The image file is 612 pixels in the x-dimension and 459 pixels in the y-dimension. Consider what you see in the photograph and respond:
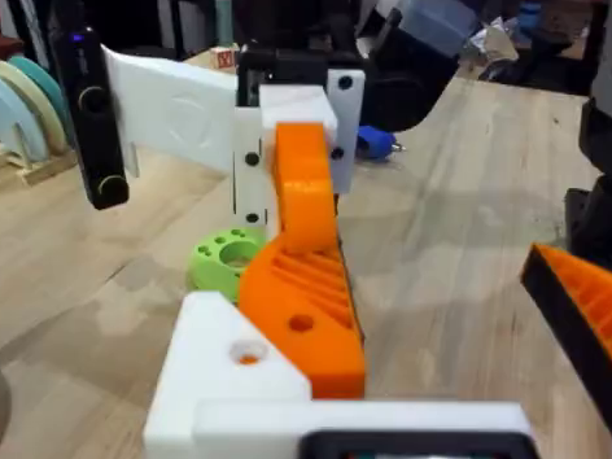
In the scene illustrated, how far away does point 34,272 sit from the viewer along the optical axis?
421 millimetres

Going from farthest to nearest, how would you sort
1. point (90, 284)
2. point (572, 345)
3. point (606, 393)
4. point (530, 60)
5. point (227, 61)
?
point (530, 60), point (227, 61), point (90, 284), point (572, 345), point (606, 393)

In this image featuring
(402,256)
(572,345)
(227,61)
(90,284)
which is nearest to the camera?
(572,345)

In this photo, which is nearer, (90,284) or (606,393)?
(606,393)

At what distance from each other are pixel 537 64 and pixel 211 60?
1.292m

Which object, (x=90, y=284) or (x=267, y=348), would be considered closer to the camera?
(x=267, y=348)

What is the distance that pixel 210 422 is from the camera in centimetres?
10.5

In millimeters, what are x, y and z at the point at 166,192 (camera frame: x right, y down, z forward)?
(-158, -42, 537)

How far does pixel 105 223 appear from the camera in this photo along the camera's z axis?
0.486 m

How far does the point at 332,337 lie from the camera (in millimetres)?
136

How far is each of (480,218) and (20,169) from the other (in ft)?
1.772

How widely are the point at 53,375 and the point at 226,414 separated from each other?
0.289m

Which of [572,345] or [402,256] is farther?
[402,256]

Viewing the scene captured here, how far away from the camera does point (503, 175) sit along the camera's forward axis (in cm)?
59.7

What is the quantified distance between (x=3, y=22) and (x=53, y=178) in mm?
3247

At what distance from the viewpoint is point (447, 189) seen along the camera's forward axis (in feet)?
1.844

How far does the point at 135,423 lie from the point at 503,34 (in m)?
1.643

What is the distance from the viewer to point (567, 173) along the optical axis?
606 millimetres

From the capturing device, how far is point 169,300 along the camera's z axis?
0.397 meters

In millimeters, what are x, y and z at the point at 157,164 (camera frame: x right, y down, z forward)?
(-186, -82, 594)

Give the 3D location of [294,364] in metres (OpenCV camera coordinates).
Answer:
(-0.003, 0.037, 0.127)

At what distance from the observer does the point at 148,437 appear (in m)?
0.135

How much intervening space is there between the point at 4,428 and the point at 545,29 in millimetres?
2048
